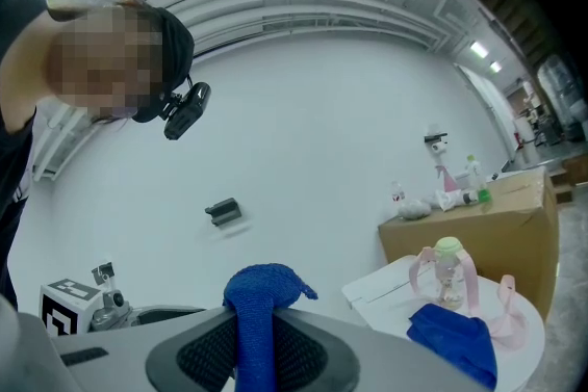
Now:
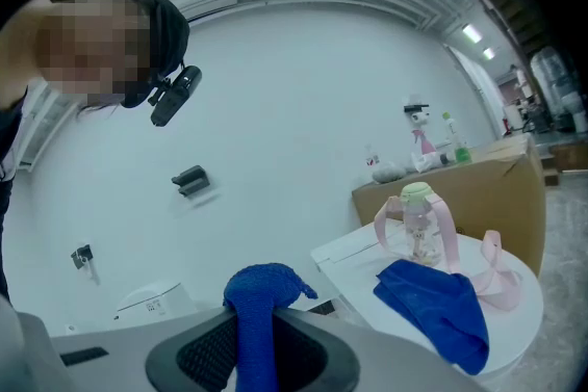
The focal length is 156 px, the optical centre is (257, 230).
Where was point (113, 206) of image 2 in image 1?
[141, 227]
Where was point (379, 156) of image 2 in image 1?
[404, 192]
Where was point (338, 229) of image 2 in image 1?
[365, 263]
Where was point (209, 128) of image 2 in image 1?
[242, 159]
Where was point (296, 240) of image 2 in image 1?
[323, 274]
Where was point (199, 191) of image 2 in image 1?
[230, 222]
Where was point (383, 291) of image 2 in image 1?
[415, 333]
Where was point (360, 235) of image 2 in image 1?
[389, 274]
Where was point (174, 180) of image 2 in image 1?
[207, 210]
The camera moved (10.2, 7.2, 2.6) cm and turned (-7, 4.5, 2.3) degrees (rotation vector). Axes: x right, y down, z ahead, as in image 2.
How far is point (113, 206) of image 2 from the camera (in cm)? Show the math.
Match in image 1: (141, 227)
Lens distortion: too large to triangulate
Depth by eye ≈ 86.5 cm
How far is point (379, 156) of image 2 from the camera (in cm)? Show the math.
Match in image 1: (404, 192)
Lens distortion: too large to triangulate
Depth by eye ≈ 68.6 cm
